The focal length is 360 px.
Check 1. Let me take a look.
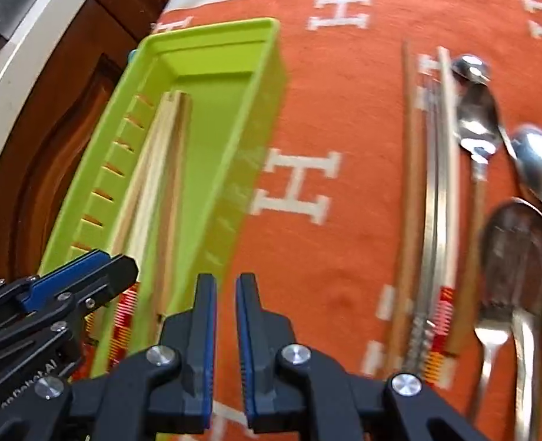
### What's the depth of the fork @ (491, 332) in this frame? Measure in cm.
14.6

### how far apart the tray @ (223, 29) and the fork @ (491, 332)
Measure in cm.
24.3

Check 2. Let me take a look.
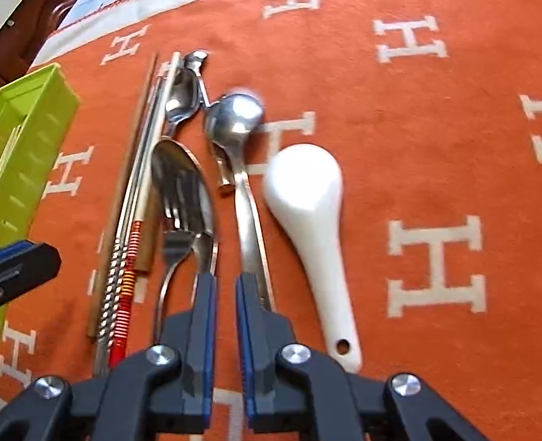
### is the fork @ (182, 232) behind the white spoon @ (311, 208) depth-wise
Yes

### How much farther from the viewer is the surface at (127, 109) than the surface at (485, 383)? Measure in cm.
14.0

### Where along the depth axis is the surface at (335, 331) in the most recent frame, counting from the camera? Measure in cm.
14.9

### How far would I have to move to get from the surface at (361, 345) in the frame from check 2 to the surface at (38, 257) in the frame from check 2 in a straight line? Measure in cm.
15.4

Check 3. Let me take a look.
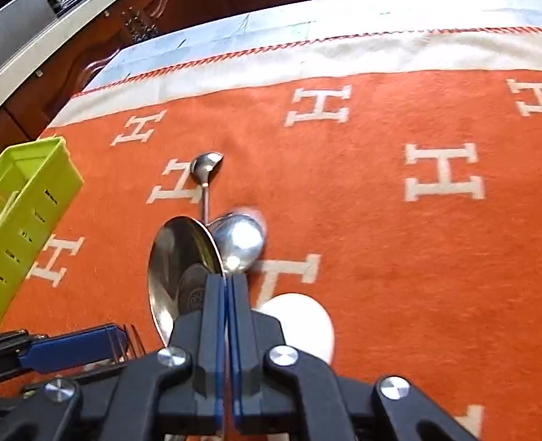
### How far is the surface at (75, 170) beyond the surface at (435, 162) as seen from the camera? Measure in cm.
8.7

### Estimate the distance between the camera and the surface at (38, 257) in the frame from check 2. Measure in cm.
14.3

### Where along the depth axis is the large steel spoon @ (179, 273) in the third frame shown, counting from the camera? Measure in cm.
13.8

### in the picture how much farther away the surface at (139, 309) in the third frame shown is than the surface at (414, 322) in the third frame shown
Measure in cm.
4.5

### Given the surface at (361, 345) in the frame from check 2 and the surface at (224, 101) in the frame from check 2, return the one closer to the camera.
surface at (361, 345) in the frame from check 2

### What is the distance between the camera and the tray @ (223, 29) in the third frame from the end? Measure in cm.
21.9

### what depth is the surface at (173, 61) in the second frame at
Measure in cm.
26.3

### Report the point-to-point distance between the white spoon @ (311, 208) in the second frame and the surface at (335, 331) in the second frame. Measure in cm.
5.5

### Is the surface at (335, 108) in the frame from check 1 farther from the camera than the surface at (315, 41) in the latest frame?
No

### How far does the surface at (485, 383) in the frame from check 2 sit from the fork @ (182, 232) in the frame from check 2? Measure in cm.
17.3

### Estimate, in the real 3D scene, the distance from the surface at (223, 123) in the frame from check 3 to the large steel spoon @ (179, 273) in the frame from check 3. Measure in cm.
17.4

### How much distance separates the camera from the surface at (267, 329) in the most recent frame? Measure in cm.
9.5

